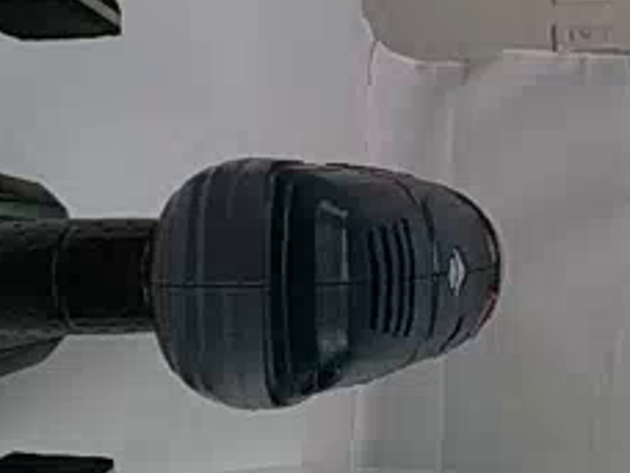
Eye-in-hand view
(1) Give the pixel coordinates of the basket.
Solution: I don't see the basket anywhere in the frame.
(2) which one is more distant the drill seen at (327, 283) or the point at (64, 214)
Solution: Given the drill seen at (327, 283) and the point at (64, 214), the farther one from the lens is the point at (64, 214).
(3) What distance is the point at (421, 123) from the camera at?
Solution: Measured from the camera, the point at (421, 123) is 953 mm away.
(4) Is the point at (42, 446) farther from the camera than the point at (172, 139), or is it the other way around?
Solution: Given the point at (42, 446) and the point at (172, 139), the farther one from the lens is the point at (172, 139).
